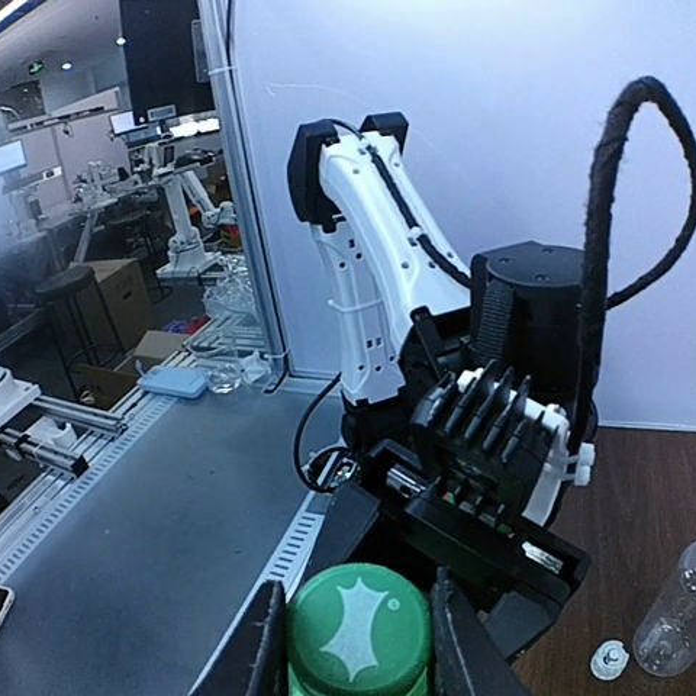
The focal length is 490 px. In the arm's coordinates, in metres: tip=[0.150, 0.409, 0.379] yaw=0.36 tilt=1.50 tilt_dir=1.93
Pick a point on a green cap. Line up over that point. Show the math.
Green cap: pixel (360, 634)
Going straight down, the gripper lands at: (357, 608)
Error right in the image ≈ 0.001 m
Error up in the image ≈ -0.010 m
Image right, in the arm's axes = (cos(yaw), sin(yaw)) = (cos(0.36), sin(0.36)) = (0.936, 0.352)
Image up, in the arm's axes = (-sin(yaw), cos(yaw)) = (-0.352, 0.936)
Move = error right × image right + error up × image up = 0.001 × (0.936, 0.352) + (-0.010) × (-0.352, 0.936) = (0.004, -0.009) m
Target = tip + move = (0.150, 0.409) + (0.004, -0.009) = (0.154, 0.400) m
Distance to move = √(0.004² + (-0.009)²) = 0.010 m
Lined up to begin with (within 0.02 m)? 0.010 < 0.02, so yes
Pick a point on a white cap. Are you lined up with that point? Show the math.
White cap: pixel (611, 659)
Going straight down, the gripper lands at: (357, 608)
Error right in the image ≈ 0.198 m
Error up in the image ≈ 0.109 m, ignoring height (the point only appears below the landing spot because of the viewpoint)
Image right, in the arm's axes = (cos(yaw), sin(yaw)) = (cos(0.36), sin(0.36)) = (0.936, 0.352)
Image up, in the arm's axes = (-sin(yaw), cos(yaw)) = (-0.352, 0.936)
Move = error right × image right + error up × image up = 0.198 × (0.936, 0.352) + 0.109 × (-0.352, 0.936) = (0.147, 0.172) m
Target = tip + move = (0.150, 0.409) + (0.147, 0.172) = (0.297, 0.581) m
Distance to move = √(0.147² + 0.172²) = 0.226 m
Lined up (within 0.02 m)? 0.226 ≥ 0.02, so no
